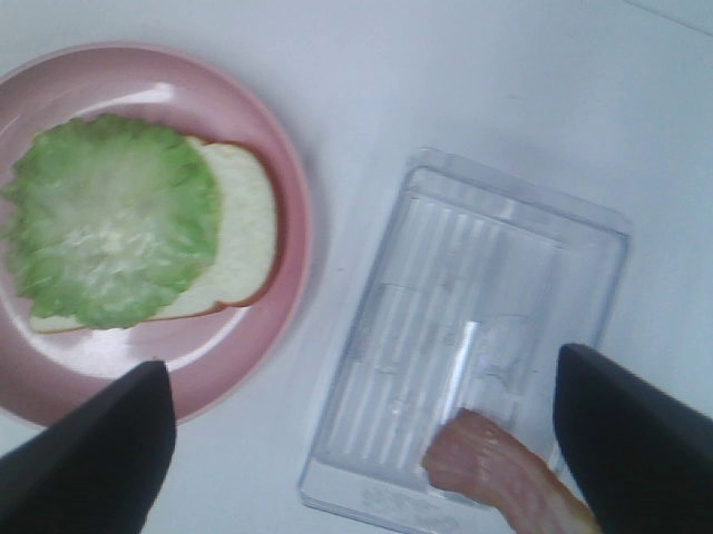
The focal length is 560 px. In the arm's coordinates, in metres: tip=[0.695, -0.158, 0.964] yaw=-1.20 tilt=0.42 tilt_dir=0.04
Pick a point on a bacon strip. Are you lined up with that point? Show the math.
Bacon strip: at (474, 461)
Going straight down, the gripper lands at: (298, 315)
Error right in the image ≈ 0.107 m
Error up in the image ≈ -0.088 m
Image right, in the arm's axes = (cos(yaw), sin(yaw)) = (cos(-1.20), sin(-1.20)) = (0.362, -0.932)
Image up, in the arm's axes = (-sin(yaw), cos(yaw)) = (0.932, 0.362)
Move = error right × image right + error up × image up = 0.107 × (0.362, -0.932) + (-0.088) × (0.932, 0.362) = (-0.043, -0.132) m
New position = tip + move = (0.695, -0.158) + (-0.043, -0.132) = (0.652, -0.290) m
Distance to move = √((-0.043)² + (-0.132)²) = 0.139 m
Lined up (within 0.02 m)? 0.139 ≥ 0.02, so no
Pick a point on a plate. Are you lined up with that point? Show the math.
Plate: at (50, 372)
Going straight down, the gripper lands at: (298, 315)
Error right in the image ≈ -0.135 m
Error up in the image ≈ -0.032 m
Image right, in the arm's axes = (cos(yaw), sin(yaw)) = (cos(-1.20), sin(-1.20)) = (0.362, -0.932)
Image up, in the arm's axes = (-sin(yaw), cos(yaw)) = (0.932, 0.362)
Move = error right × image right + error up × image up = -0.135 × (0.362, -0.932) + (-0.032) × (0.932, 0.362) = (-0.079, 0.114) m
New position = tip + move = (0.695, -0.158) + (-0.079, 0.114) = (0.616, -0.044) m
Distance to move = √((-0.079)² + 0.114²) = 0.139 m
Lined up (within 0.02 m)? 0.139 ≥ 0.02, so no
